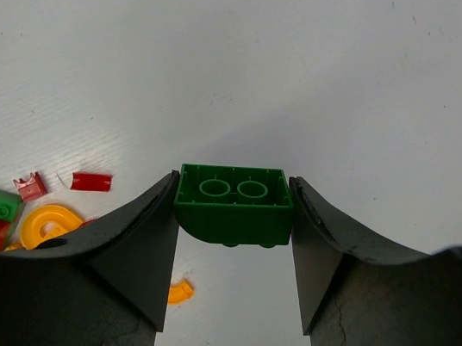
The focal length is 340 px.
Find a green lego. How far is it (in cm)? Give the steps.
Location: (234, 202)
Edges: (231, 246), (235, 167)
Apparent size = √((235 - 231)² + (246 - 167)²) = 79 px
Physical size ≈ 3.6 cm
Distance = focal length · physical size / apparent size = 340 · 3.6 / 79 = 15.5 cm
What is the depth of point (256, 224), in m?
0.13
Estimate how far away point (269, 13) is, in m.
0.38
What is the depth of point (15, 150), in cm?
30.5
